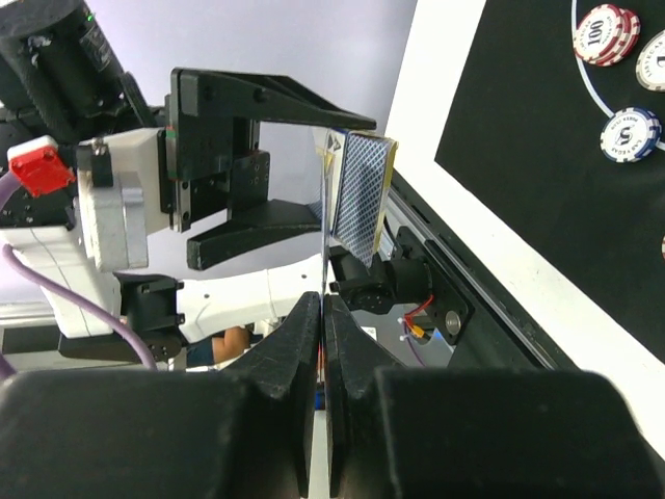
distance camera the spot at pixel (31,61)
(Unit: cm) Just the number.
22.8
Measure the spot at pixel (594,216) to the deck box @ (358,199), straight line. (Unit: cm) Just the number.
23.7
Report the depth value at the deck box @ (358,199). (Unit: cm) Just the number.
22.6
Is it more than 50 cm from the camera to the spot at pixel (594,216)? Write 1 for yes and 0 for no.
0
